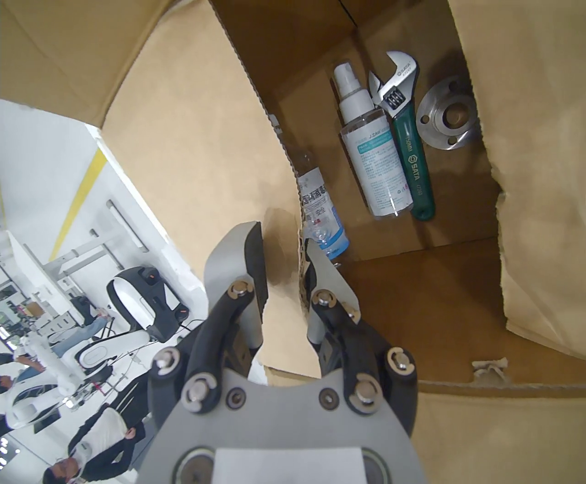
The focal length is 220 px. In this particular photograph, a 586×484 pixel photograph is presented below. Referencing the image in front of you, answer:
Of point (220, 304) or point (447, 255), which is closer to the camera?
point (220, 304)

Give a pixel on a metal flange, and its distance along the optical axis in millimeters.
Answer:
(446, 120), 166 millimeters

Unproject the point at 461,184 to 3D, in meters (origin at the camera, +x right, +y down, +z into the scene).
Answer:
(0.160, -0.054, 0.189)

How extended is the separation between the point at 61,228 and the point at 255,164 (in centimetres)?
338.8

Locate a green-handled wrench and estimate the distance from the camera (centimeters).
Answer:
(412, 156), 19.3 centimeters

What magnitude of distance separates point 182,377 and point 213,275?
42 millimetres

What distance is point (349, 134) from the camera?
195mm

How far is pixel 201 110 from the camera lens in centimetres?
11.1

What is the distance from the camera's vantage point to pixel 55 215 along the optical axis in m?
2.254

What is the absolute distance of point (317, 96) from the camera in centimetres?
20.5

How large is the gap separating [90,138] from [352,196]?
1.861m

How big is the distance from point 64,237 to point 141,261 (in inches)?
58.81

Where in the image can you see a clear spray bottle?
[372, 161]

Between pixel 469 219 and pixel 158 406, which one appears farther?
pixel 469 219

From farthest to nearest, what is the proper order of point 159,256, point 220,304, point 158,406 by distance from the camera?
point 159,256
point 220,304
point 158,406

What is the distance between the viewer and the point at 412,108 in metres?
0.176

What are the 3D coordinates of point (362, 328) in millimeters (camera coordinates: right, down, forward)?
(30, 32, 82)

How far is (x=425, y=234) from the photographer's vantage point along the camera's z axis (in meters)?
0.223

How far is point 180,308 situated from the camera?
1.893m

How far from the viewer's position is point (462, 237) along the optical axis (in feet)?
0.682
